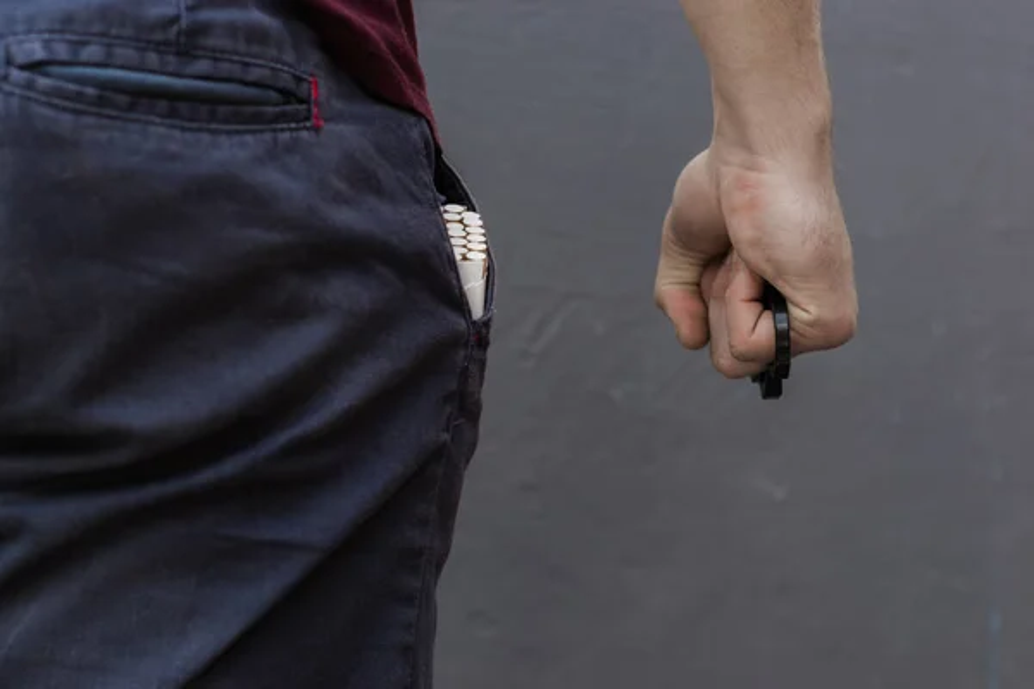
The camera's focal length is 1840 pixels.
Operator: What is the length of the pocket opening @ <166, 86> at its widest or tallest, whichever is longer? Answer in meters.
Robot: Maybe 0.126 m.
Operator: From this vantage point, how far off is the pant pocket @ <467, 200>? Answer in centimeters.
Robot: About 96.8 cm.
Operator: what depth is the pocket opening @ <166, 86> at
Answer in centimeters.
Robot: Roughly 82.1 cm from the viewpoint.
